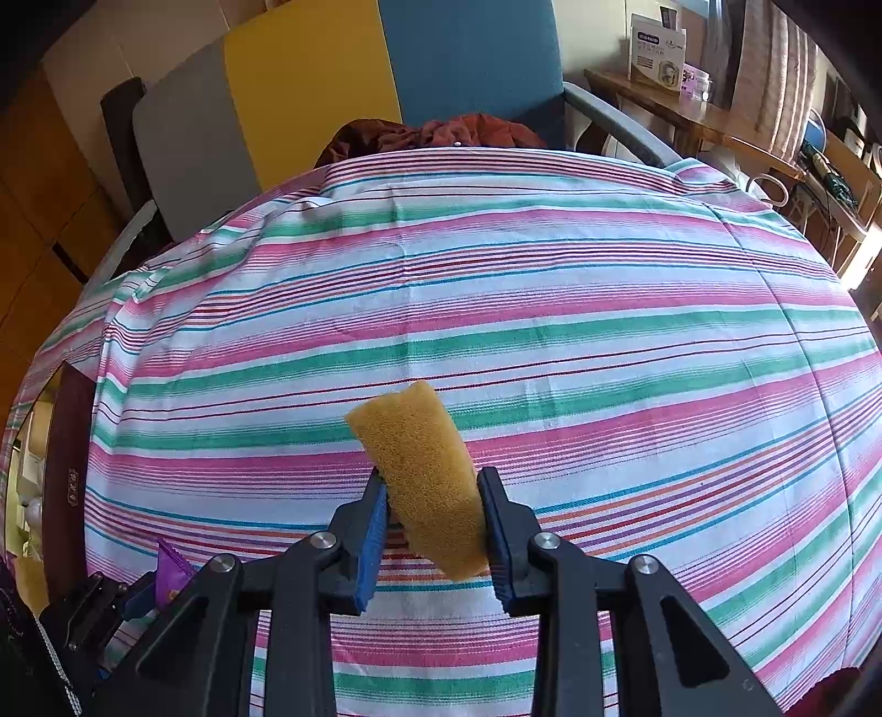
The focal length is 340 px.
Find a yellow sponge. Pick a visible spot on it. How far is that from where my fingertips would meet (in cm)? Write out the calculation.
Where the fingertips would meet: at (436, 477), depth ~ 12.9 cm
Yellow sponge: at (408, 434), depth ~ 11.1 cm
Ahead = object depth - fingertip depth = 11.1 - 12.9 = -1.8 cm
Right of the fingertips ~ -0.9 cm
Down from the fingertips ~ -2.0 cm
Straight-line distance = sqrt(ahead**2 + right**2 + down**2) = sqrt((-1.8)**2 + (-0.9)**2 + (-2.0)**2) = 2.8 cm
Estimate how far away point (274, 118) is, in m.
0.530
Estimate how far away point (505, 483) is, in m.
0.153
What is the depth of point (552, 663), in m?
0.042
